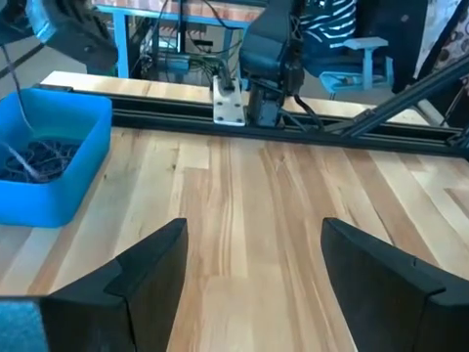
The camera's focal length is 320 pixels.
left or right of the jaws: the blue basket at (18,156)
Use a full sentence. Answer: To grasp the blue basket at (18,156), the jaws have to slide left.
How much farther forward along the approach axis is the blue basket at (18,156) than the fingertips, in inches? Use a full sentence. Answer: The axial distance from the jaws to the blue basket at (18,156) is 10.8 in.
